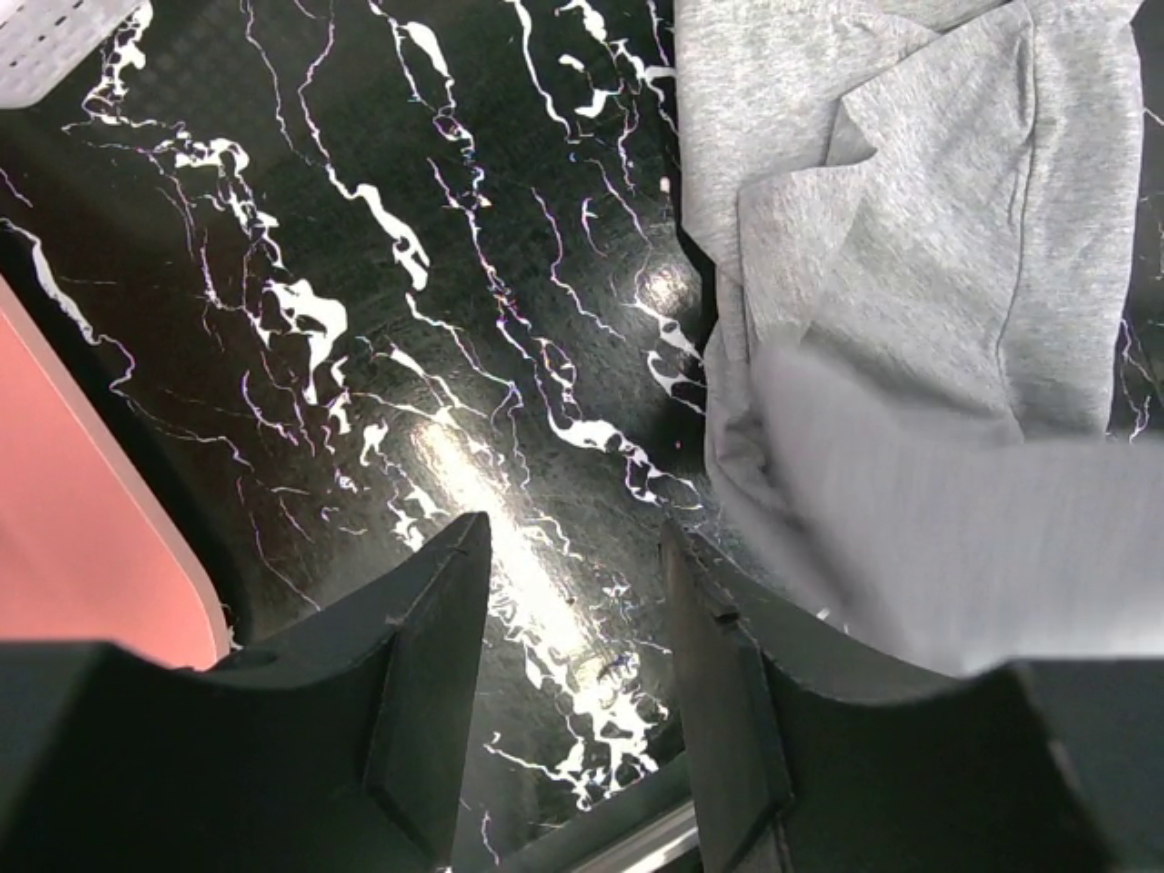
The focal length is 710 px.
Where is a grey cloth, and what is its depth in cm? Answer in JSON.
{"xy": [912, 171], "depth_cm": 32.4}
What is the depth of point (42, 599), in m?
0.307
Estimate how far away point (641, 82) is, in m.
0.323
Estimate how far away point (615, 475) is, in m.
0.351
